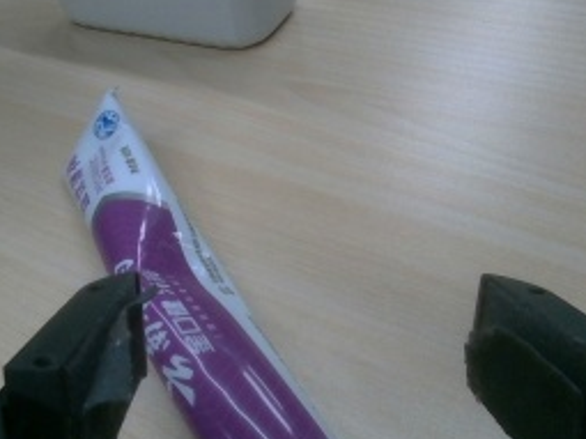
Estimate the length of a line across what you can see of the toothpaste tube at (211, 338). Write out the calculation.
Real size ~ 3.0 cm
Edge pixels: (159, 372), (248, 316)
Size in pixels = sqrt((248 - 159)**2 + (372 - 316)**2) = 105 px
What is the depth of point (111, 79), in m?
0.276
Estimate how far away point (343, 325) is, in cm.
17.1
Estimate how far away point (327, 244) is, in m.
0.193
